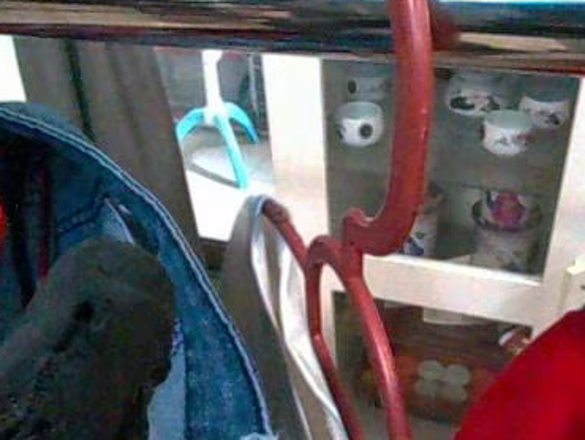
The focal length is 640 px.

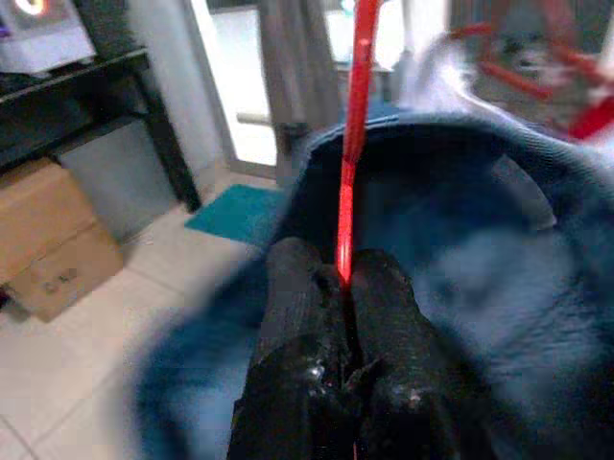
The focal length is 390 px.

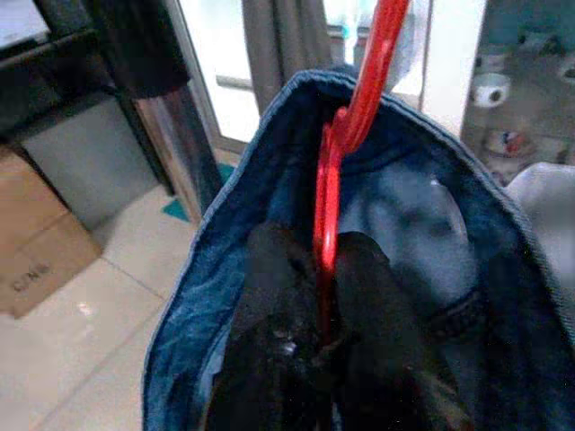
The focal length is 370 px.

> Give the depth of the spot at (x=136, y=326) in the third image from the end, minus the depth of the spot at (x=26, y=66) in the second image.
-96.5cm
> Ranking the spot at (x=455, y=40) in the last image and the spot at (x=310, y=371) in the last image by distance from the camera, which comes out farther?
The spot at (x=455, y=40) in the last image
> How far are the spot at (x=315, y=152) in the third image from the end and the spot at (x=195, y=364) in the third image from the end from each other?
Roughly 51.6cm
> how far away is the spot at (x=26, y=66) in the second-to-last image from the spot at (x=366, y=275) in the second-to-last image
Roughly 131.5cm
